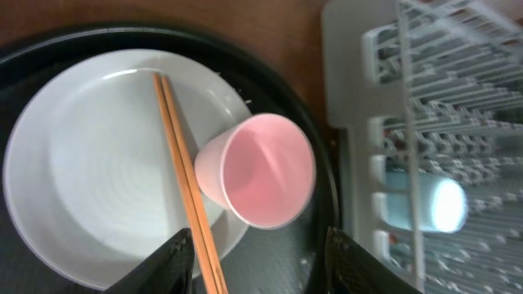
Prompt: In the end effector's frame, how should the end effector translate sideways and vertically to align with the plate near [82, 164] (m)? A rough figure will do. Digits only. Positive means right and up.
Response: (-0.14, -0.03)

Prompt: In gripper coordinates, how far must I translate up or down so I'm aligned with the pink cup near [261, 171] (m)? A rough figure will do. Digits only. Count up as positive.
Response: -0.04

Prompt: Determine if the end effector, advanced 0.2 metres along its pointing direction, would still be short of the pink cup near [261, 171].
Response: nope

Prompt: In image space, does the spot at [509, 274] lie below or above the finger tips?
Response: below

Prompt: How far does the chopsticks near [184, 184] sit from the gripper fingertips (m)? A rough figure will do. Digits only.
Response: 0.14

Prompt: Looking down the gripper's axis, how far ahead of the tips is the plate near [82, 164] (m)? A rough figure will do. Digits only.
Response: 0.10

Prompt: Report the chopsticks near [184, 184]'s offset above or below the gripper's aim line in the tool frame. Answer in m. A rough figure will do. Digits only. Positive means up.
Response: -0.05

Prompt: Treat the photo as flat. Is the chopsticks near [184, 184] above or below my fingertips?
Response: above

